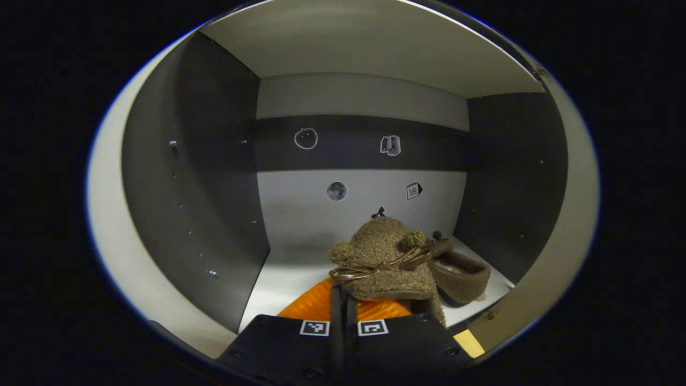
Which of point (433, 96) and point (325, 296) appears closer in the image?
point (325, 296)

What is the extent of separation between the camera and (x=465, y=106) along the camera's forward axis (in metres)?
0.296

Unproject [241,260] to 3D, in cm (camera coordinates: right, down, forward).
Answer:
(-16.3, 12.1, 22.6)

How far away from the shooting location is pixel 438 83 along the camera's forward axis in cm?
25.5

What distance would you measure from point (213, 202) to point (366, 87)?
350mm

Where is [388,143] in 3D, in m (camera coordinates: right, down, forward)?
(0.093, -0.118, 0.321)

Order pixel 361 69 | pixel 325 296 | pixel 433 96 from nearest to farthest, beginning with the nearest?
1. pixel 325 296
2. pixel 361 69
3. pixel 433 96

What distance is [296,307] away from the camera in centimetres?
8.9

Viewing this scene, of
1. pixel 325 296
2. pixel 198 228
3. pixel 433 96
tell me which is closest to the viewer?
pixel 325 296

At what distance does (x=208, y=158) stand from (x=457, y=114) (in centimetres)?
50.0

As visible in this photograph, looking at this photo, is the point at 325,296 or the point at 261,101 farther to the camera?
the point at 261,101

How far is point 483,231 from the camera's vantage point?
0.293m

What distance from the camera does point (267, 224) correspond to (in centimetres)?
35.3

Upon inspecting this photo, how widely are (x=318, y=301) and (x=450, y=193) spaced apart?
40.8 cm

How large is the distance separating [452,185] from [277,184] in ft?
1.332

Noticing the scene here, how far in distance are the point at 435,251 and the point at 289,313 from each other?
245 mm

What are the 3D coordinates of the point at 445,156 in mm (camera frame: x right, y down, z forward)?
(242, -104, 339)

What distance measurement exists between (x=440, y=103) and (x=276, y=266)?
21.61 inches

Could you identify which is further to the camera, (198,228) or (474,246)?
(474,246)

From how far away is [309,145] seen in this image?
0.309 m

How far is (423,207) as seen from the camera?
375mm

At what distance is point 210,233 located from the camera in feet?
0.519

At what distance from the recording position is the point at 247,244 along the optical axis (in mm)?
256
